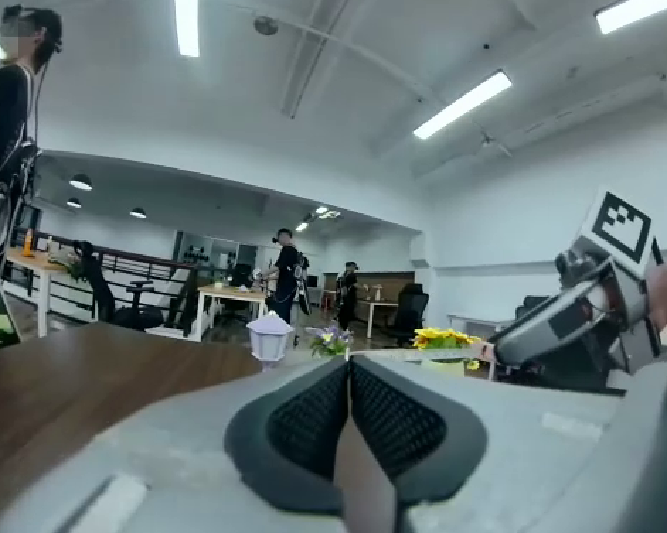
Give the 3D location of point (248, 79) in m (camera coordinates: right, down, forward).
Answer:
(-1.185, -2.502, 2.155)

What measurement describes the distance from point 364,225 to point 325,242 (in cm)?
110.9

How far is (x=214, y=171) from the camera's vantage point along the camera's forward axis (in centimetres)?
245.8

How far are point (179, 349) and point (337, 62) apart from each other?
293.6 cm

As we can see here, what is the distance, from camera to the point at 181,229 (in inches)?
163.42

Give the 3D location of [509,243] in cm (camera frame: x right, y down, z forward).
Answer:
(235.0, -26.2, 234.1)

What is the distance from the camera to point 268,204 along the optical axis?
15.945ft

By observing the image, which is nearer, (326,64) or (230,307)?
(326,64)

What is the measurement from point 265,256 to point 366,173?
9.859 ft

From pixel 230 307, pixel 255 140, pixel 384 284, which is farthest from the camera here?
pixel 384 284

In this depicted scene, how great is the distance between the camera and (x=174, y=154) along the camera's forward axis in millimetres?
2234

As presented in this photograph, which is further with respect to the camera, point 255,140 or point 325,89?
point 255,140

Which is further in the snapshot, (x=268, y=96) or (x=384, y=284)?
(x=384, y=284)

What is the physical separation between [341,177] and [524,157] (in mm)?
2719

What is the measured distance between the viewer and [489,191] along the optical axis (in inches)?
103.10

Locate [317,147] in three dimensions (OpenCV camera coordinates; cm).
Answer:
(-25.1, -182.7, 296.8)

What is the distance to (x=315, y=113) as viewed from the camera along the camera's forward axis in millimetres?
2738

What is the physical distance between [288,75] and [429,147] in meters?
2.376

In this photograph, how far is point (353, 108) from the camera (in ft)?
8.311

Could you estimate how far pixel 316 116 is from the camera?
9.168ft

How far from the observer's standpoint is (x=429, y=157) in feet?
10.431

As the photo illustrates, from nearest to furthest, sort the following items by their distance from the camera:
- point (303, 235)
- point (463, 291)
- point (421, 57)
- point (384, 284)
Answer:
point (421, 57), point (463, 291), point (384, 284), point (303, 235)

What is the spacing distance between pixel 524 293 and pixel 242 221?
5.370 meters
